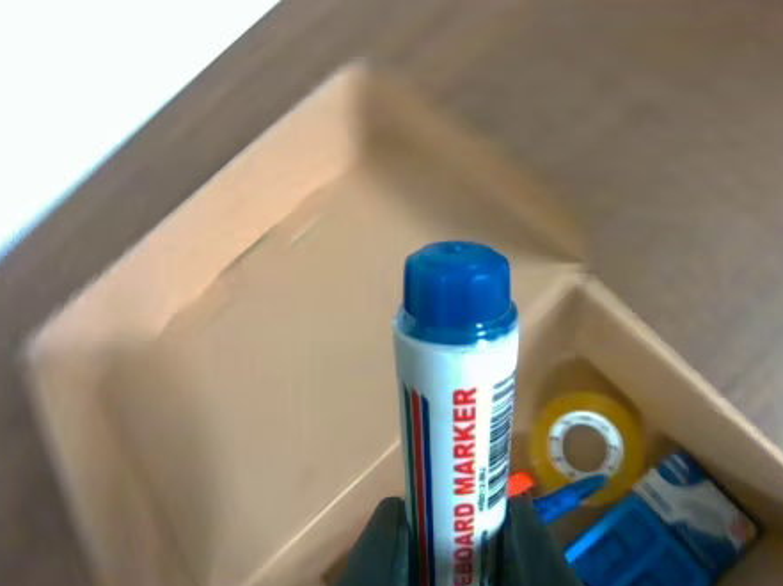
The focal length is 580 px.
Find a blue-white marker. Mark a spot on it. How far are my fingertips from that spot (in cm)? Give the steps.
Where the fingertips would meet: pixel (458, 524), depth ≈ 9.5 cm
Blue-white marker: pixel (455, 322), depth ≈ 6.4 cm
Ahead = object depth − fingertip depth = 6.4 − 9.5 = -3.1 cm
Right of the fingertips ≈ 0.0 cm
Down from the fingertips ≈ -3.4 cm
Distance = √(ahead² + right² + down²) = √((-3.1)² + 0.0² + (-3.4)²) = 4.6 cm
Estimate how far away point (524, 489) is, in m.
0.28
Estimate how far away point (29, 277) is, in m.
0.38
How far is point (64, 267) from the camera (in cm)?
37.5
